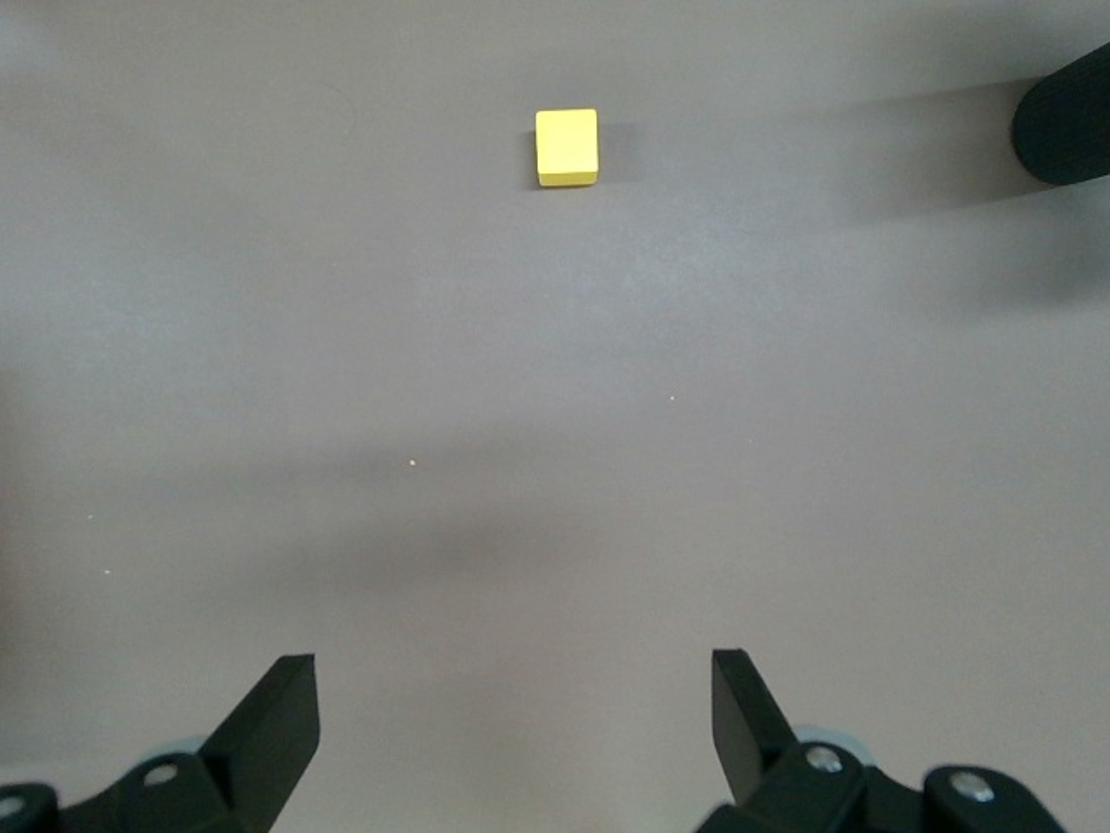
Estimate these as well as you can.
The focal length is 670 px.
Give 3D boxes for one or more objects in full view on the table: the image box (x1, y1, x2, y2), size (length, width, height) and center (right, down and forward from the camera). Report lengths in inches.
- yellow cube: [536, 109, 598, 187]; [2.1, 1.8, 1.8]; [0.4, -8.8, 22.2] in

